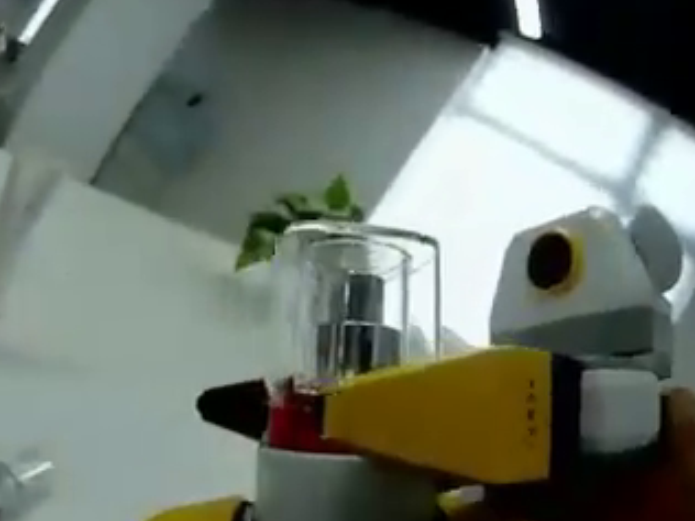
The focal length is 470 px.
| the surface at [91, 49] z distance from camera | 230.7 cm |
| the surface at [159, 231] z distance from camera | 121.0 cm |
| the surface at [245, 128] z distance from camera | 312.4 cm |
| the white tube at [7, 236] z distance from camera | 31.0 cm |
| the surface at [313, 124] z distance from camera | 297.4 cm |
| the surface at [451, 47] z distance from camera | 281.9 cm |
